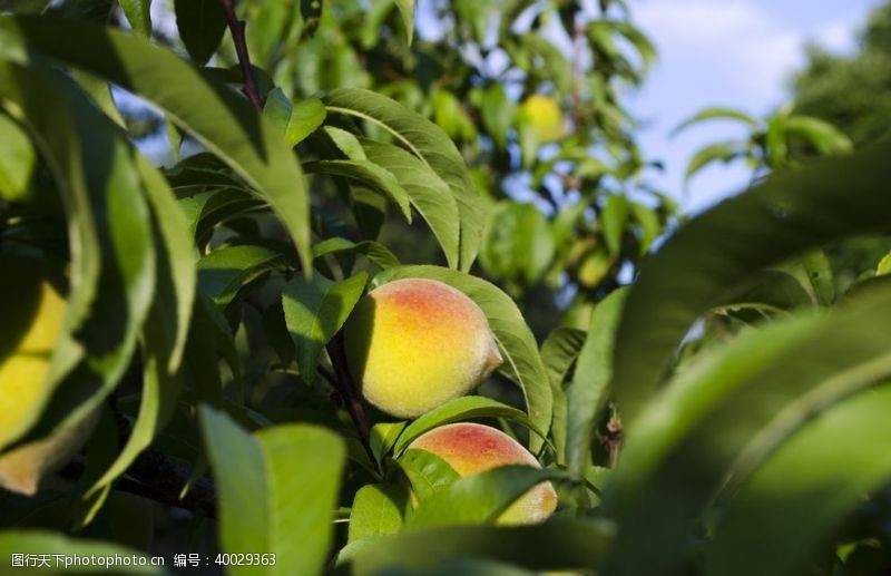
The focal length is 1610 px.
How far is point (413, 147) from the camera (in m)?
0.785
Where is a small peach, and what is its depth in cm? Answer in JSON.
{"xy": [487, 457], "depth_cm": 68.6}
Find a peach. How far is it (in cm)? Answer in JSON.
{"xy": [418, 345], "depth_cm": 71.1}
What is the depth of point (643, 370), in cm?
46.5
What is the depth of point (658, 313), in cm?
46.1
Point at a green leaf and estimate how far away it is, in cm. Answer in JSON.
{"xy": [160, 324], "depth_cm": 49.6}
